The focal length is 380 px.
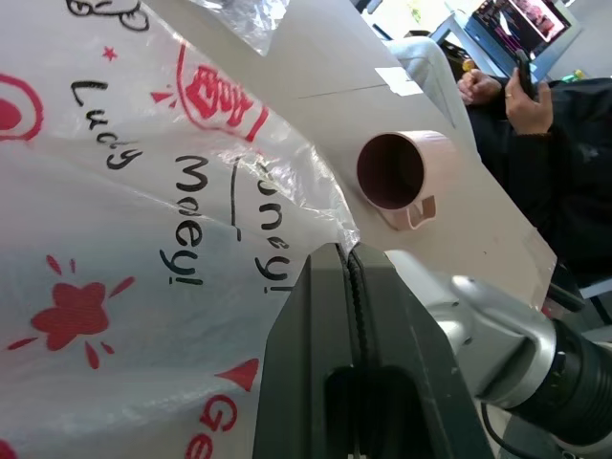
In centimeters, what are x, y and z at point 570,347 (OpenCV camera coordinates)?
(15.1, 6.7, 21.4)

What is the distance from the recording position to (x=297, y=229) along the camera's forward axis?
11.2 centimetres

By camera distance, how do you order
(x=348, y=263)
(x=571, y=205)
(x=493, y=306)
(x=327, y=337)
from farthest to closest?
1. (x=571, y=205)
2. (x=493, y=306)
3. (x=348, y=263)
4. (x=327, y=337)

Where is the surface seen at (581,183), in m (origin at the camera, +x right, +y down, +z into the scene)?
(0.633, -0.109, 0.860)

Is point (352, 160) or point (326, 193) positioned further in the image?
point (352, 160)

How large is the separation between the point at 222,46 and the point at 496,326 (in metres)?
0.357

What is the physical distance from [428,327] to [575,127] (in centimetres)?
104.7

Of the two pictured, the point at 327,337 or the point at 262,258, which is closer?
the point at 327,337

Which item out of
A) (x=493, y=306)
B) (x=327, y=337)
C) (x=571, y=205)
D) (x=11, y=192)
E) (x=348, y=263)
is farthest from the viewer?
(x=571, y=205)

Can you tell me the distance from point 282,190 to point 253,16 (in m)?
0.395

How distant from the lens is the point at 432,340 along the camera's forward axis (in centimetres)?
6.4

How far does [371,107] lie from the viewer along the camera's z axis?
52.9 cm

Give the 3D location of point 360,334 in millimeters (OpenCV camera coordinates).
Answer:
(9, 18, 67)

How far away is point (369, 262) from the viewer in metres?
0.083

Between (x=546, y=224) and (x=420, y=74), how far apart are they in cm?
48.5

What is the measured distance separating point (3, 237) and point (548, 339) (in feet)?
0.871

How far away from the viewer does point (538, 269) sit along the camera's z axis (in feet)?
1.947

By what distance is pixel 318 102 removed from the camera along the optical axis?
442mm

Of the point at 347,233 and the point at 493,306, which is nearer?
the point at 347,233

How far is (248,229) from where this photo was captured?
0.117m

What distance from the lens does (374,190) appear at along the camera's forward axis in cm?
41.4

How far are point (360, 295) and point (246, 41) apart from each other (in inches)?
16.12

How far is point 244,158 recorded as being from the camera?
0.122m
